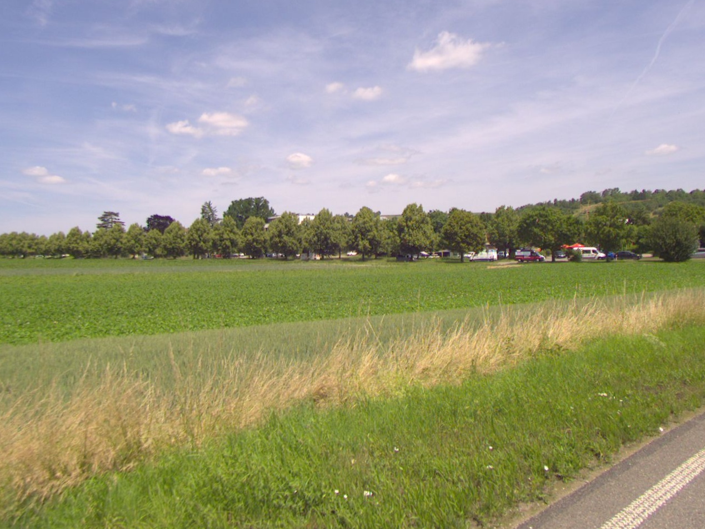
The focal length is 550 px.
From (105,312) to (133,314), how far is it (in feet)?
5.29

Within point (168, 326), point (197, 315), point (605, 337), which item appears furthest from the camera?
point (197, 315)

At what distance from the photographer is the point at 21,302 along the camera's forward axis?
25769 mm

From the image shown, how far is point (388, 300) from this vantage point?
91.1 ft

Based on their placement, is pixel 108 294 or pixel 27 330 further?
pixel 108 294

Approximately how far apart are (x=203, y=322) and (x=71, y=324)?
14.3ft

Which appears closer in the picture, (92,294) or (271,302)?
(271,302)

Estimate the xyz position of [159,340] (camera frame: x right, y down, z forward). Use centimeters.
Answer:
(-478, 181, 1349)

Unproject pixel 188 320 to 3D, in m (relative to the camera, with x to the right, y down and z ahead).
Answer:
(-5.86, 1.92, 19.43)

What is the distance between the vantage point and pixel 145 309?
2419 cm

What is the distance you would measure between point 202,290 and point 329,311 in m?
15.3

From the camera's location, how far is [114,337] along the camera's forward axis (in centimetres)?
1428

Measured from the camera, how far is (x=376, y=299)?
96.0 feet

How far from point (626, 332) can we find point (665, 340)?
1.40m

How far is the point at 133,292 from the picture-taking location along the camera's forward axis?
3458cm

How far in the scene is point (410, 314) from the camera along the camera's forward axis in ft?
66.5

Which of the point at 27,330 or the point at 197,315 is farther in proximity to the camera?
the point at 197,315

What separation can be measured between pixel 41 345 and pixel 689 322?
44.2ft

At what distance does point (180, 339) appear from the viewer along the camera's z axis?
1371 centimetres

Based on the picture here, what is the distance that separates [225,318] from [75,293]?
57.7ft

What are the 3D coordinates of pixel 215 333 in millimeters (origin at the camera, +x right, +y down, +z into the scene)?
(-3663, 1775, 14639)

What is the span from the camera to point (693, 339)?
7.66 m

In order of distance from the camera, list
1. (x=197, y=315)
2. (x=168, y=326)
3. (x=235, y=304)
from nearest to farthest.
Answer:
(x=168, y=326) → (x=197, y=315) → (x=235, y=304)
